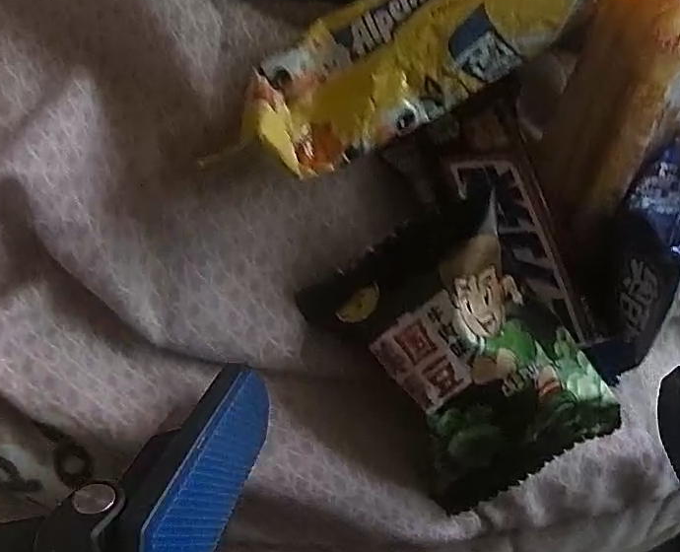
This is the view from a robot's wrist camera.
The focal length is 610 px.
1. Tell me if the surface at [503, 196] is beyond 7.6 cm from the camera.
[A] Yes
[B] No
[A]
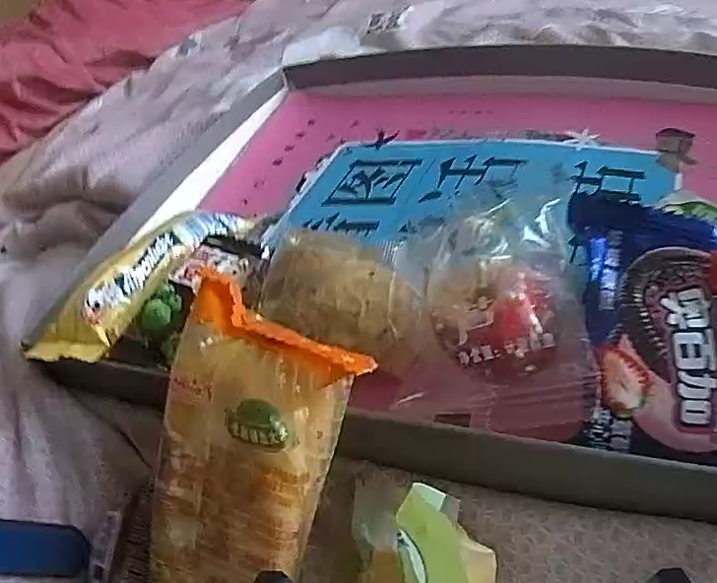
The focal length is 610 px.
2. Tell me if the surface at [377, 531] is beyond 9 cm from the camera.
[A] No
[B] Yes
[B]
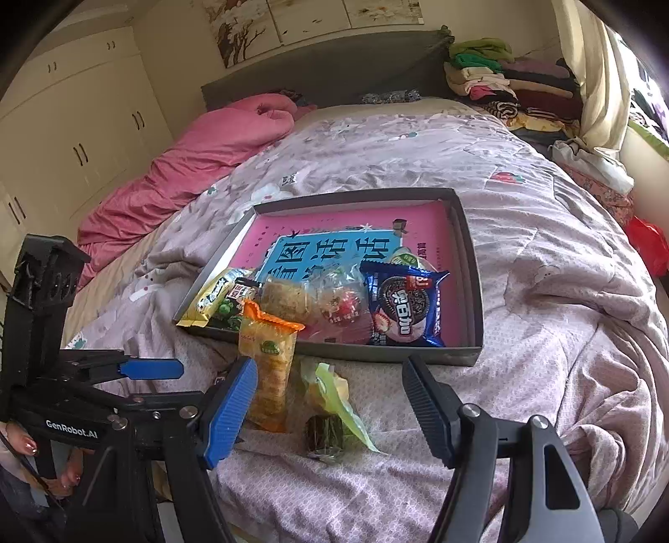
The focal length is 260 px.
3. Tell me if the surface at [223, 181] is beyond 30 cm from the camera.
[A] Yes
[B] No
[A]
